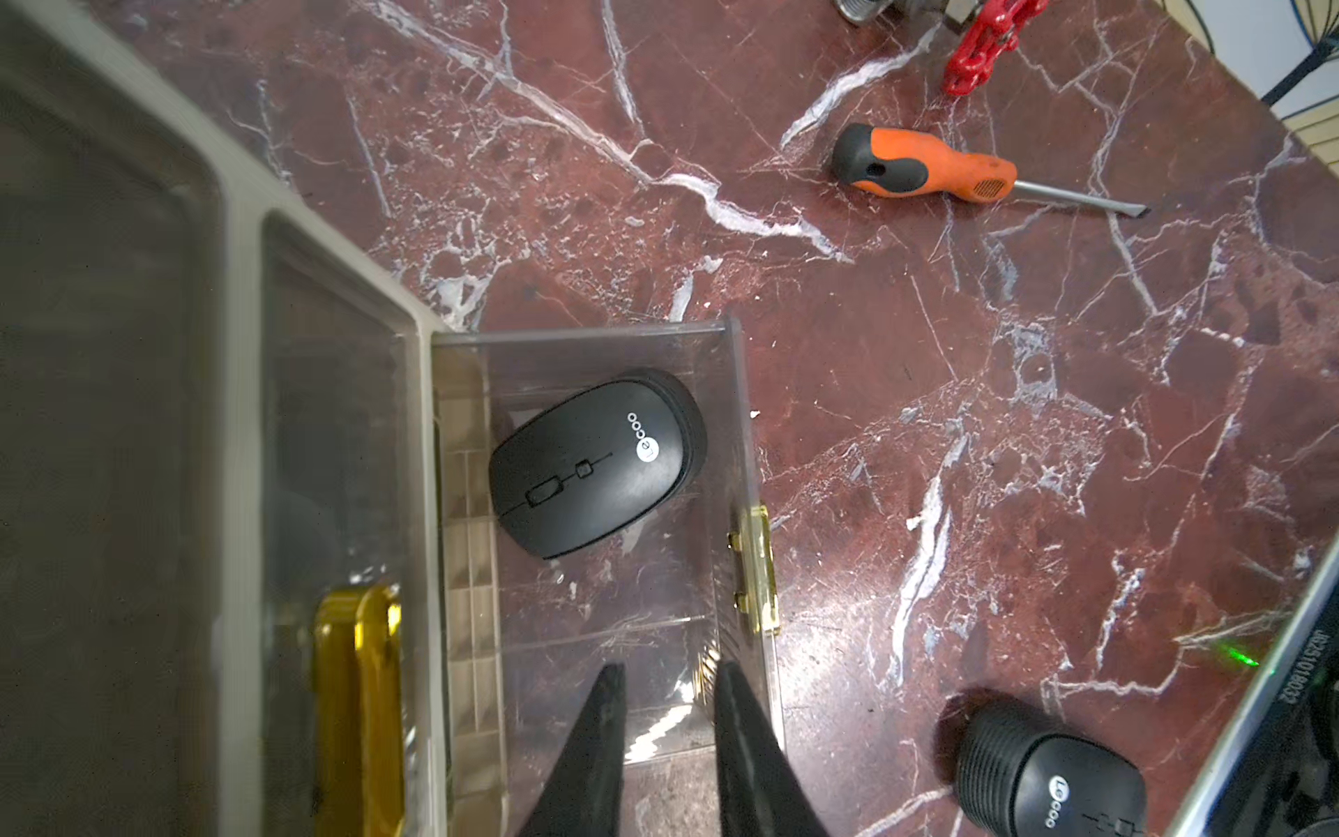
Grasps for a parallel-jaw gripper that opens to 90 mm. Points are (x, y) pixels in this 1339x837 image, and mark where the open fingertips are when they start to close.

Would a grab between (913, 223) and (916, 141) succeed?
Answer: Yes

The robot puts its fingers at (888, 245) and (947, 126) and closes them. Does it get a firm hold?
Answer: Yes

